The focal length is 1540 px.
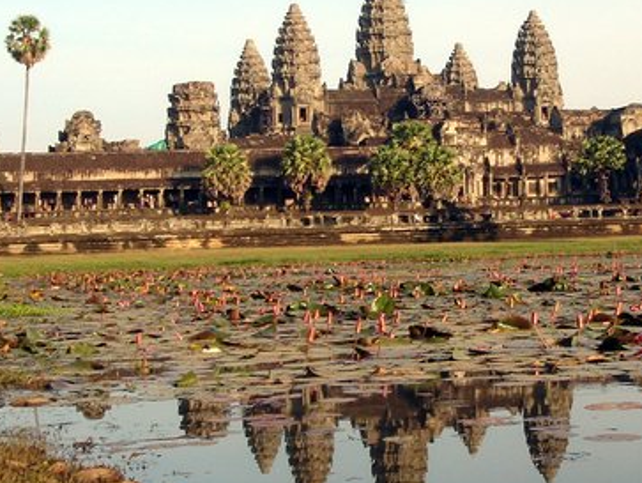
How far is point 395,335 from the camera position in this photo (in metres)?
22.5

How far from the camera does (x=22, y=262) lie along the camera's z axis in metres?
63.3

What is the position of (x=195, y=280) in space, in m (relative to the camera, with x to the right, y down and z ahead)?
(-3.53, 1.10, 43.96)

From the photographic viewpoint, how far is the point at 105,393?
58.1 ft

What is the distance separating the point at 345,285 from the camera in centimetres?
3692

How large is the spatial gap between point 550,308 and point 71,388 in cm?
1117

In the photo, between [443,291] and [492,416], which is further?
[443,291]

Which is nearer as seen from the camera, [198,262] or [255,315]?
[255,315]

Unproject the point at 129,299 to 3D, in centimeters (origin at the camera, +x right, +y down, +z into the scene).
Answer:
(-430, 132, 3530)

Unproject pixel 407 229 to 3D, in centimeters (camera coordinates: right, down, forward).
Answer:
(422, -60, 7500)

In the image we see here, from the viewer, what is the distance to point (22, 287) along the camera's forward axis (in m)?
44.3

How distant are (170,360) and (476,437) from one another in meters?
7.98

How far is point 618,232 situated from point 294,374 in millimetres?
56953

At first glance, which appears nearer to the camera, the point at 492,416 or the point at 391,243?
the point at 492,416

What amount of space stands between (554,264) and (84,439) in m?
34.0

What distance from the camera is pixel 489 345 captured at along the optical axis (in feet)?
66.4

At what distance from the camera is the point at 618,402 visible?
15.1 metres

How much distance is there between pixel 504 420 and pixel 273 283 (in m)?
26.1

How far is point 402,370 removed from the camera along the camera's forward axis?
17965 mm

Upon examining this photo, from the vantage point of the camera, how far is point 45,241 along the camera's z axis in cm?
7256

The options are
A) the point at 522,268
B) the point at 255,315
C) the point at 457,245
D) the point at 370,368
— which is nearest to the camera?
the point at 370,368

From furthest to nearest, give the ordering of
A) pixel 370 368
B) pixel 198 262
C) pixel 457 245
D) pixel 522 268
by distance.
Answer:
pixel 457 245
pixel 198 262
pixel 522 268
pixel 370 368

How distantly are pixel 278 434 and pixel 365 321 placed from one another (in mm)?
10717
